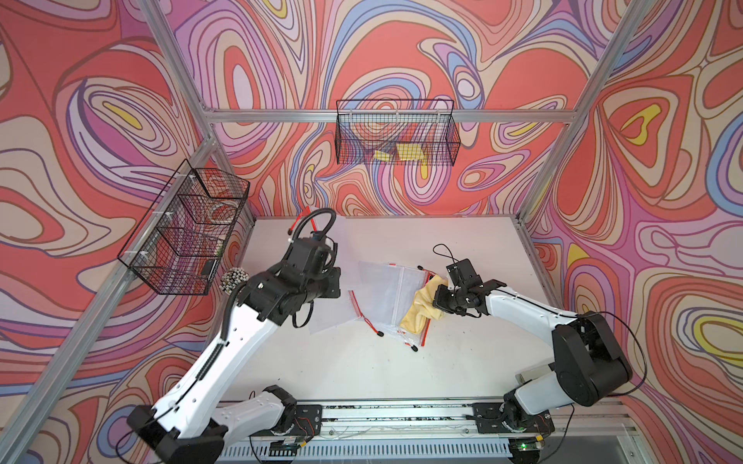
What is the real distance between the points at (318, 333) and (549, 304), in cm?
79.6
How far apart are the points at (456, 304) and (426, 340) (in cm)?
19.0
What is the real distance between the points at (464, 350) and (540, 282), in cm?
41.5
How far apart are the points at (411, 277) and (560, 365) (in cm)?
59.3
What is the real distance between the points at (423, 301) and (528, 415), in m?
0.386
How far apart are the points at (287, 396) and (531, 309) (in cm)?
57.4
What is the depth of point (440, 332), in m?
0.909
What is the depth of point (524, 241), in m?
1.174
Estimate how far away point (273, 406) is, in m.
0.610
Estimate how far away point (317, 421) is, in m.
0.743
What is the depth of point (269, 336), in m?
0.453
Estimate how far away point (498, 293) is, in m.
0.627
